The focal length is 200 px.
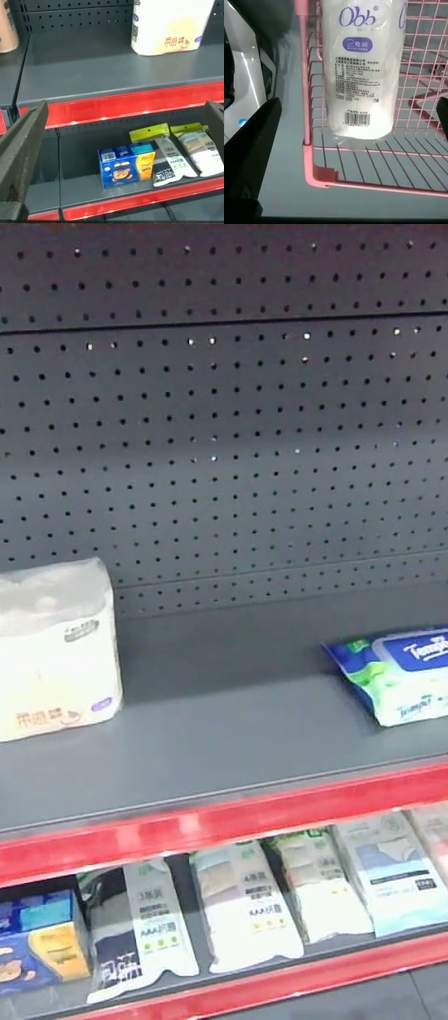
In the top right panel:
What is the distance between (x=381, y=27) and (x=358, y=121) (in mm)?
94

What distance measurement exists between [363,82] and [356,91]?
0.46 inches

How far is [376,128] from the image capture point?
0.725 ft

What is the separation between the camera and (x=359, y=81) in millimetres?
193

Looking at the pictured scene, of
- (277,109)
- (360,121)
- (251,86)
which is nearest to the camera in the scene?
(277,109)

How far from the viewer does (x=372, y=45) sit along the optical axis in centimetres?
17.4

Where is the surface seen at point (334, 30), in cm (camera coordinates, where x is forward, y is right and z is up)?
(17.7, -0.1, 7.1)

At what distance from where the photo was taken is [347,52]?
181mm

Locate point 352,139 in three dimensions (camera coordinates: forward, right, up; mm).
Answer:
(247, 20, -34)

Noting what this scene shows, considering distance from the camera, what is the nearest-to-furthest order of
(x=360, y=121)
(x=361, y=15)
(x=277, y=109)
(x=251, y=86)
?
(x=277, y=109) → (x=361, y=15) → (x=360, y=121) → (x=251, y=86)

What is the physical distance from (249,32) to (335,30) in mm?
604

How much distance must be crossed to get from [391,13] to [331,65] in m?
0.069

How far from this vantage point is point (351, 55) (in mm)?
182

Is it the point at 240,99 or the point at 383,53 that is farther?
the point at 240,99

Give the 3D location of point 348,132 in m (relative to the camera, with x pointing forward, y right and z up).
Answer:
(0.225, 0.014, -0.022)

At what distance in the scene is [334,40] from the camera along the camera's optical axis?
0.181 meters

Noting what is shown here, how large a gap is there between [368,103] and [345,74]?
0.038 m

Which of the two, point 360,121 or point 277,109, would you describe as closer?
point 277,109

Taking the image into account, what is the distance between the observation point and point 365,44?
17.5 centimetres

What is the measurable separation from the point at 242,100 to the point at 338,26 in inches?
27.44

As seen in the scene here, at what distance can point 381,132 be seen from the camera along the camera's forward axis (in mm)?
227

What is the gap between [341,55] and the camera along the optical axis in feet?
0.609

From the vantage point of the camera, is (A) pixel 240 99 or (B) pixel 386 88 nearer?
(B) pixel 386 88
